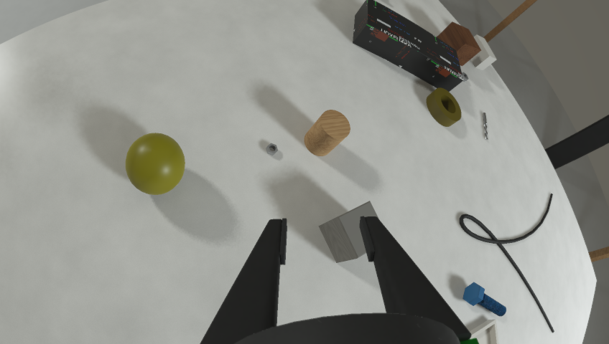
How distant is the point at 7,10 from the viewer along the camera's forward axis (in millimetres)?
838

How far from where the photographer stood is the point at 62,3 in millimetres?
983

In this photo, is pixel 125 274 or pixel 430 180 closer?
pixel 125 274

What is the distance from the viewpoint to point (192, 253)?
22.6cm

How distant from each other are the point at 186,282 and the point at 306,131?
187 millimetres

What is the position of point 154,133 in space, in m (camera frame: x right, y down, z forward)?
(-0.113, -0.029, 0.209)

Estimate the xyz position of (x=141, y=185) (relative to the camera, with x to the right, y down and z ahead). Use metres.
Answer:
(-0.118, 0.010, 0.198)

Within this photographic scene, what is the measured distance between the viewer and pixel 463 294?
316mm

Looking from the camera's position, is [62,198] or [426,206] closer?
[62,198]

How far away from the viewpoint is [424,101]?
0.416m

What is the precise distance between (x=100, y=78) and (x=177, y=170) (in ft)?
0.478

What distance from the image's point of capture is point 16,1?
34.27 inches

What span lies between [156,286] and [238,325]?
0.517 ft

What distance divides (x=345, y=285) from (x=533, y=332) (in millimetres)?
386

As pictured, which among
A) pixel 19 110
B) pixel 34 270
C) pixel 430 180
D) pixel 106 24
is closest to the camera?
pixel 34 270

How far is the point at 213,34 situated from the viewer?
314 millimetres

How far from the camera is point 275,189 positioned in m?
0.275
